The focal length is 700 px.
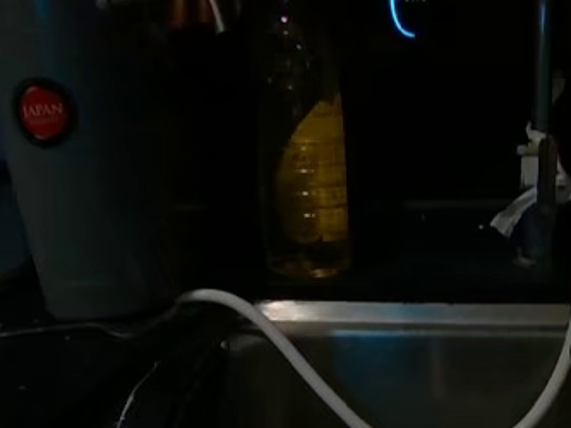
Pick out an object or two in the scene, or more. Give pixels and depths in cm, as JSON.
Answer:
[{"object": "tap", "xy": [546, 28], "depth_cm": 52.8}]

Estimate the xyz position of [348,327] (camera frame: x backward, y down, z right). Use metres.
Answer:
(-0.570, 0.094, 0.053)

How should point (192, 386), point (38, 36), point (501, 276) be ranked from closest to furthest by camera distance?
point (192, 386)
point (38, 36)
point (501, 276)

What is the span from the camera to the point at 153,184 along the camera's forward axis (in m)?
0.54

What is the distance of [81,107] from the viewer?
502 mm

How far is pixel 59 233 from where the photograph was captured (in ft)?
1.73

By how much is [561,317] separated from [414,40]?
27.3 cm

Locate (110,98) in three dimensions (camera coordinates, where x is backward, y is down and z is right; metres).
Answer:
(-0.508, -0.081, -0.122)

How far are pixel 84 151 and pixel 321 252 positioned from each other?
22.3 cm

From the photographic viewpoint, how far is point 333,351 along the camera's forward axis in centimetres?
57.1

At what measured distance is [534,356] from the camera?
1.746ft

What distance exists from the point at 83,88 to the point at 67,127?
0.03 m

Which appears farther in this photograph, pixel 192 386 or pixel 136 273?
pixel 136 273

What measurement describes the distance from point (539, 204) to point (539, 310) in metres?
0.09

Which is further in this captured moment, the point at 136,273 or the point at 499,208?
the point at 499,208

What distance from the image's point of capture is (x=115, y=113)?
51.1 centimetres

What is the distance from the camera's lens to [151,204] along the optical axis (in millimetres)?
537

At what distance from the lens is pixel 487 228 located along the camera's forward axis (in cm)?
62.5
